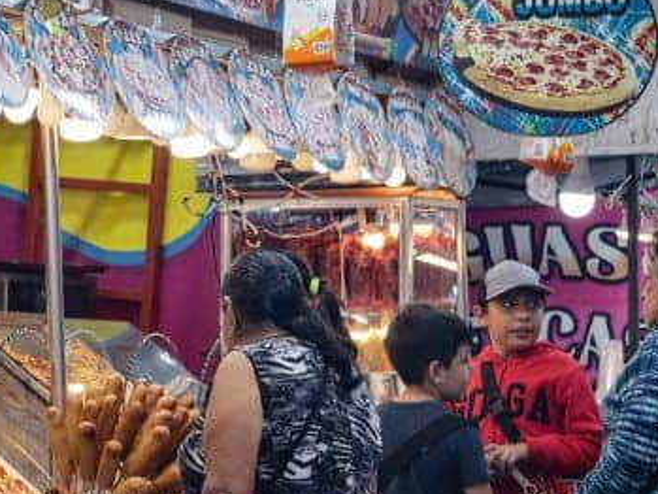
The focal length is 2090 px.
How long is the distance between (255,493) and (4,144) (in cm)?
599

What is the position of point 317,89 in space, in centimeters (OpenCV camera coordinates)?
(-5, -67, 889)

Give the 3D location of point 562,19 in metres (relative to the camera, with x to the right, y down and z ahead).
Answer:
(1.04, -1.01, 9.39)

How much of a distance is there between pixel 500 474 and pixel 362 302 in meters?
3.32

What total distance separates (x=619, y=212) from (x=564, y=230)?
0.47 m

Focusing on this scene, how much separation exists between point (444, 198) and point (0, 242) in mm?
2335

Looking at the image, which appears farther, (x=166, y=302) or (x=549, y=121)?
(x=166, y=302)

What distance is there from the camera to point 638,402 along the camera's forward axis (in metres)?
6.25

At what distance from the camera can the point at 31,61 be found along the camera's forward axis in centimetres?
672

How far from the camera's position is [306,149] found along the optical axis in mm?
8553

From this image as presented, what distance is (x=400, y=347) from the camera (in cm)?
663

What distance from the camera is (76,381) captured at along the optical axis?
758 centimetres

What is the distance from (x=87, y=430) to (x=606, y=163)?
24.9 feet

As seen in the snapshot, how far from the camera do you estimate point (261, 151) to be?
843 cm

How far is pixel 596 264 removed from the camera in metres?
12.7

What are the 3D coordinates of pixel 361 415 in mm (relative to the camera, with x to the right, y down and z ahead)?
(84, 442, 5469)

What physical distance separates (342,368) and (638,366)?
129 cm

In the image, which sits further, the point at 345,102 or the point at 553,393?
the point at 345,102

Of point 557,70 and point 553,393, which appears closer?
point 553,393

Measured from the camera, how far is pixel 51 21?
696 cm

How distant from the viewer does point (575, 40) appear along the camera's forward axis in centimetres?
939

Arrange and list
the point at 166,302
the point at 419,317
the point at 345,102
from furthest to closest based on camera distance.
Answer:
the point at 166,302, the point at 345,102, the point at 419,317

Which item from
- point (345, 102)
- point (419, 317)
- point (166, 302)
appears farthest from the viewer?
point (166, 302)
